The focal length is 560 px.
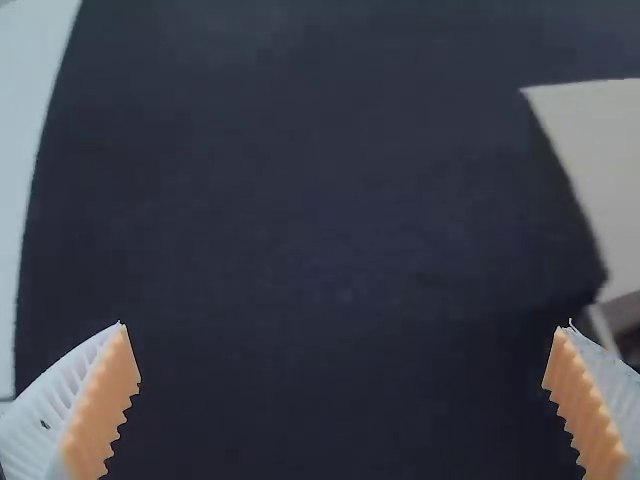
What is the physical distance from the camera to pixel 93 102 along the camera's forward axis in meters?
0.545

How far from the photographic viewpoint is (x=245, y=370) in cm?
36.4

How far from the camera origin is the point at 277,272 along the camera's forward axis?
40.4 centimetres

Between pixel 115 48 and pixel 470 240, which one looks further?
pixel 115 48

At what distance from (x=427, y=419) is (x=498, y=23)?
44.5cm

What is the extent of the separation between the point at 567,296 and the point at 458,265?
0.085 m

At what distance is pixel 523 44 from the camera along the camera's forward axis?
53.3 centimetres

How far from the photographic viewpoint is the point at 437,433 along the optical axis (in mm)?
328

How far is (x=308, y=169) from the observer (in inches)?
17.93

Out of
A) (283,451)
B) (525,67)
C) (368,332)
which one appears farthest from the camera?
(525,67)

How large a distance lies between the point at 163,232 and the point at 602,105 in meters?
0.347

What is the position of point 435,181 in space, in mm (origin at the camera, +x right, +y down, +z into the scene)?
(73, -55, 437)

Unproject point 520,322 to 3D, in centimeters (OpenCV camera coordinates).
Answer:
(12.1, 5.0, 36.3)

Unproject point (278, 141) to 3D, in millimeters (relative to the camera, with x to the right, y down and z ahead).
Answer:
(-59, -96, 477)

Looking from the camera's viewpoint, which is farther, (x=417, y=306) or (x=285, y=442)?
(x=417, y=306)

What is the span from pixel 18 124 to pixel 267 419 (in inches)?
19.43

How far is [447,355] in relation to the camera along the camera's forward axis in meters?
0.356

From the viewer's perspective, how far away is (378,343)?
36.6 centimetres

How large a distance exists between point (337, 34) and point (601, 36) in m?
0.315

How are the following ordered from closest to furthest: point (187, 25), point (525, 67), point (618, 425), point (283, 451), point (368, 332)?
point (618, 425), point (283, 451), point (368, 332), point (525, 67), point (187, 25)

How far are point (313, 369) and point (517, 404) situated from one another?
13.8cm

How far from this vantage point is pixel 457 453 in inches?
12.55

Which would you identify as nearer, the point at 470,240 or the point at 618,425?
the point at 618,425
